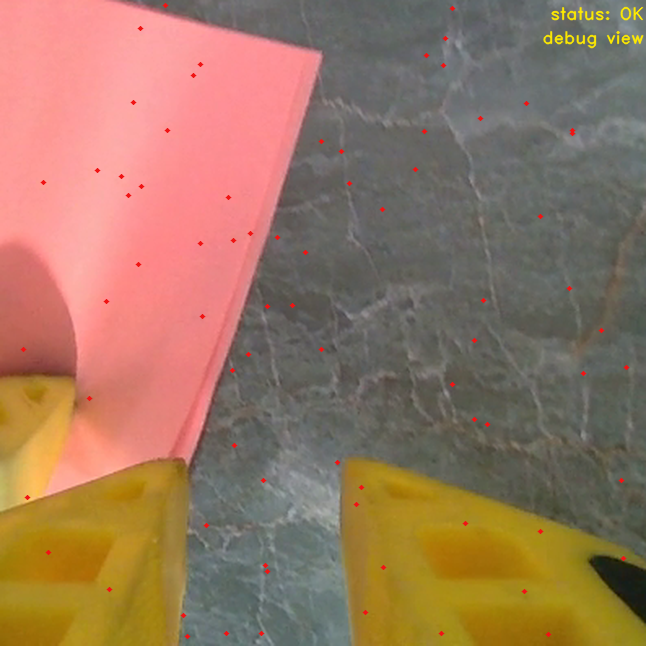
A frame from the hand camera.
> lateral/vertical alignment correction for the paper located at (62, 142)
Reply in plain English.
To line the gripper up with the paper located at (62, 142), it should move 3.9 centimeters to the left and 3.7 centimeters up.
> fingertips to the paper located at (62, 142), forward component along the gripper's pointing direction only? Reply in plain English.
Projected onto the approach axis, the distance from the fingertips to the paper located at (62, 142) comes to 5.1 centimeters.
